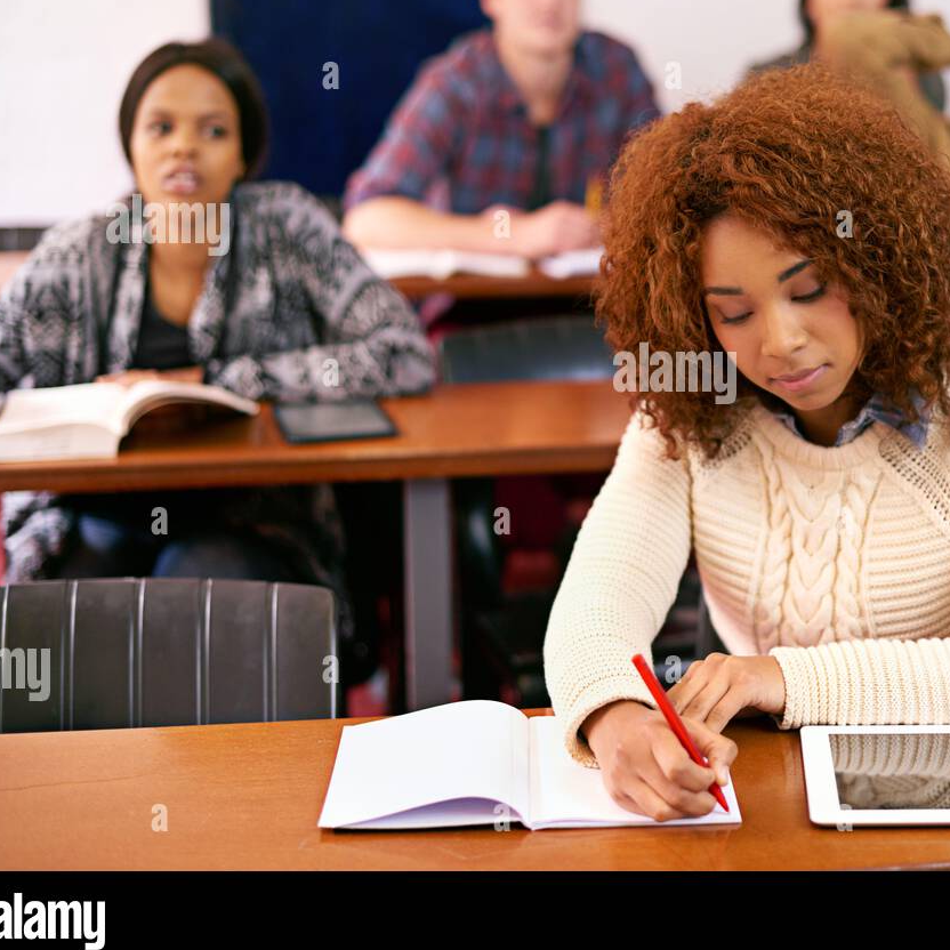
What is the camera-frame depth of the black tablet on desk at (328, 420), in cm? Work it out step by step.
Edge pixels: (277, 424), (391, 420)
True span parallel to the image plane ≈ 17.5 cm
Apparent span = √((391 - 277)² + (424 - 420)²) = 114 px
Focal length ≈ 1580 px
Depth = focal length × true span / apparent span = 1580 × 17.5 / 114 = 242.5 cm
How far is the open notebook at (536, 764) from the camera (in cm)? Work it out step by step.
Edge pixels: (328, 785), (731, 780)
True span parallel to the image plane ≈ 31.3 cm
Apparent span = √((731 - 328)² + (785 - 780)²) = 403 px
Depth = focal length × true span / apparent span = 1580 × 31.3 / 403 = 122.7 cm
